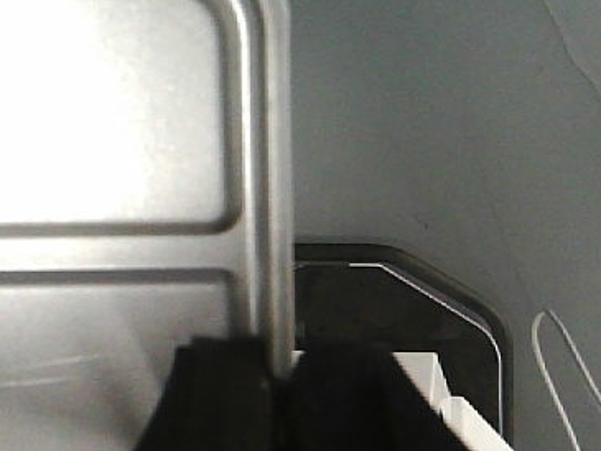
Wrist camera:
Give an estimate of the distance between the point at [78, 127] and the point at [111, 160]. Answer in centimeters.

0.7 cm

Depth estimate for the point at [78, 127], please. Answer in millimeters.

116 mm

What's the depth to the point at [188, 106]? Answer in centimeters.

11.5 cm

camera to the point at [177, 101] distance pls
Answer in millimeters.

115 mm

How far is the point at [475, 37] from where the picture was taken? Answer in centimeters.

87.9 cm

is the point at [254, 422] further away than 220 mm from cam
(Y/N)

N

